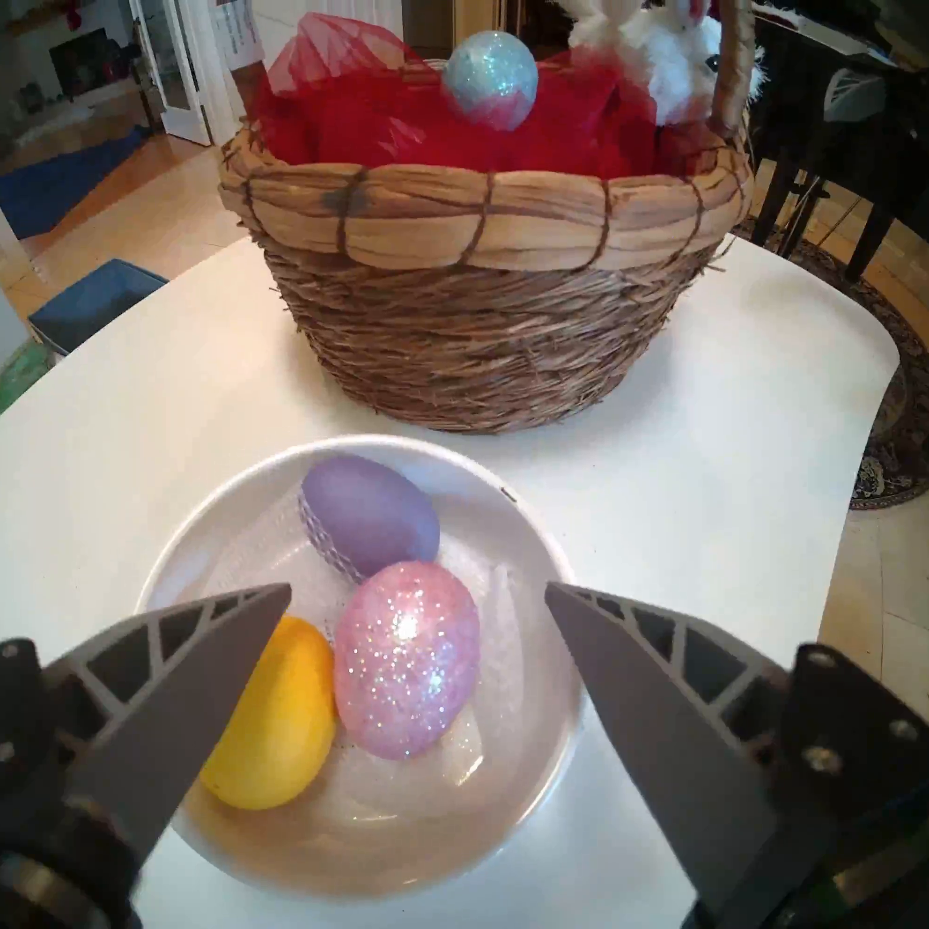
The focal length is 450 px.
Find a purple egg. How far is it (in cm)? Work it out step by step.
Pixel: (369, 510)
Edge pixels: (305, 529), (427, 494)
Size in the image = sqrt((427 - 305)^2 + (529 - 494)^2) = 127 px
Physical size: about 4.4 cm
Distance = focal length * physical size / size in the image = 450 * 4.4 / 127 = 15.6 cm
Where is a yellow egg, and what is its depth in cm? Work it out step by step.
Pixel: (274, 720)
Edge pixels: (240, 809), (328, 641)
Size in the image = sqrt((328 - 240)^2 + (809 - 641)^2) = 190 px
Physical size: about 5.1 cm
Distance = focal length * physical size / size in the image = 450 * 5.1 / 190 = 12.1 cm
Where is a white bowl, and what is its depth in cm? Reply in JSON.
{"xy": [499, 835], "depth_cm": 9.8}
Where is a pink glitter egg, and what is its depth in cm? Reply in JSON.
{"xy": [407, 659], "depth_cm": 11.9}
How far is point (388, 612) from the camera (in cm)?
12.4
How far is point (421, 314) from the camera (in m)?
0.17
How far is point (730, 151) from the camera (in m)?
0.16
